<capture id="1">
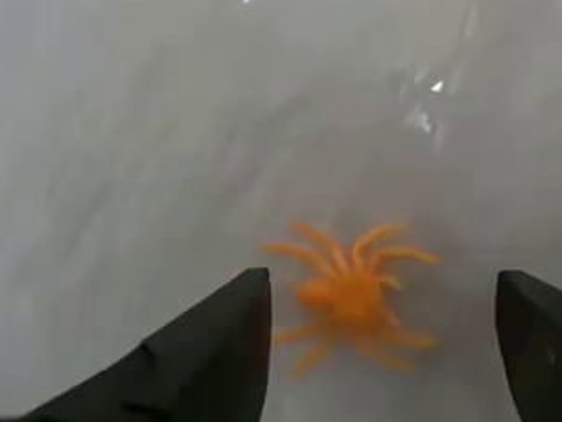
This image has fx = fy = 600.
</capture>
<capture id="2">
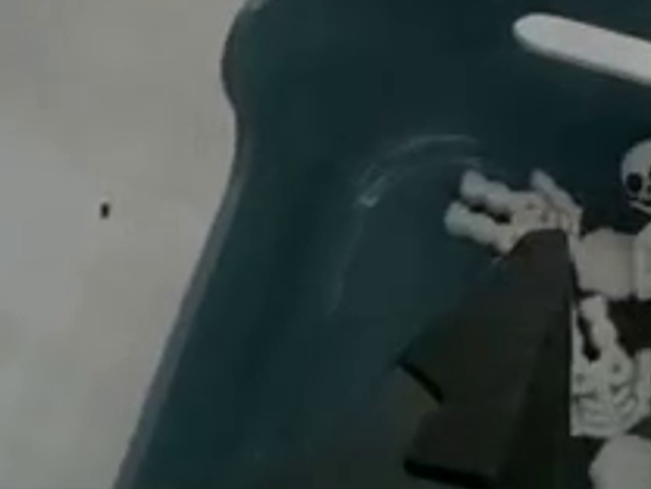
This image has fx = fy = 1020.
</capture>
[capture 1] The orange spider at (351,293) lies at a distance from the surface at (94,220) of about 0.051 m.
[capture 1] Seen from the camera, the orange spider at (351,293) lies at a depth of 0.113 m.
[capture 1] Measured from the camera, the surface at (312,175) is 0.113 m away.
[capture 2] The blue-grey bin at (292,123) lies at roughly 0.157 m from the camera.
